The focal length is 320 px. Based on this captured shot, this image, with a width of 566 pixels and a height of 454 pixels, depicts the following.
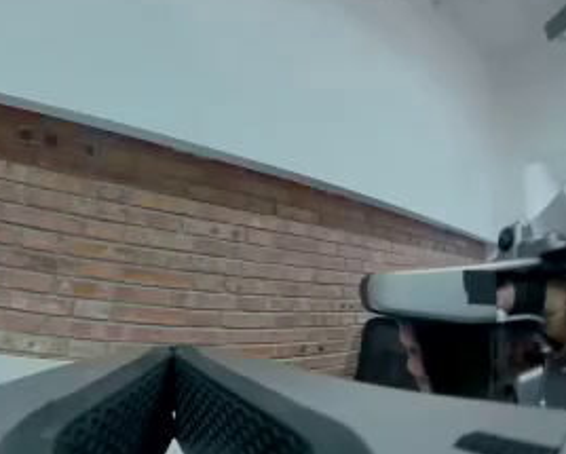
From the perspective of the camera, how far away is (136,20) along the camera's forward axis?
74.6 cm

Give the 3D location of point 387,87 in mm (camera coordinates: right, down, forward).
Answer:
(560, -690, 1598)

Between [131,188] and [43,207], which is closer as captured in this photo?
[43,207]

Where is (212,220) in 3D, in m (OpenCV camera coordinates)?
(-0.235, -0.020, 1.061)

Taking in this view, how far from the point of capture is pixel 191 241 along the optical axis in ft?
3.31

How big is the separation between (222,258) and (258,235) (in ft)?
0.57

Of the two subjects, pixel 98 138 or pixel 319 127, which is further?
pixel 319 127

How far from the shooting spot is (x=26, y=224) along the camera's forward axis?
0.67m

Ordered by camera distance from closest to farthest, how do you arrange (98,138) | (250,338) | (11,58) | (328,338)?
(11,58) < (98,138) < (250,338) < (328,338)

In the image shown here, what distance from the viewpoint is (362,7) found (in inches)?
60.85

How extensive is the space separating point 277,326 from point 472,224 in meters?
1.73

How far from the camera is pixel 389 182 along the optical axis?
1.53 meters

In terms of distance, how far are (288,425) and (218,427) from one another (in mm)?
29

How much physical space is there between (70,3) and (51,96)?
0.977 feet

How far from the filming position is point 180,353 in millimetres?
99

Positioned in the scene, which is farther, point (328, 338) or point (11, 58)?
point (328, 338)

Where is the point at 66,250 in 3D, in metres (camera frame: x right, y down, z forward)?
(-0.591, 0.076, 0.745)

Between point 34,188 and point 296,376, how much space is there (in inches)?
35.66

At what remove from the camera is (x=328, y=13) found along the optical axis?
133.9 cm

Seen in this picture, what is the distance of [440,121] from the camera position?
2.01 metres

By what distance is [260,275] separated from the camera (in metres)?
1.19

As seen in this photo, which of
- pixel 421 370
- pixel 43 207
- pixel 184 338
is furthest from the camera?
pixel 184 338

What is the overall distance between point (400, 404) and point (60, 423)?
0.270ft
